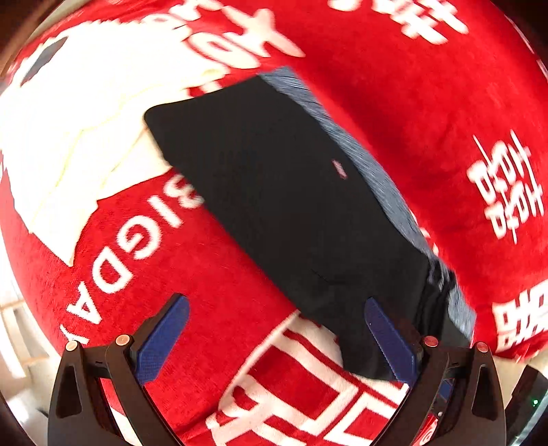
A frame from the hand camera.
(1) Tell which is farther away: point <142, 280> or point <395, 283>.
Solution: Point <395, 283>.
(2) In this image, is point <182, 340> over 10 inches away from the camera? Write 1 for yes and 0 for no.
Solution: 0
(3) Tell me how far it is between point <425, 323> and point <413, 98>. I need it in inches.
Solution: 11.3 inches.
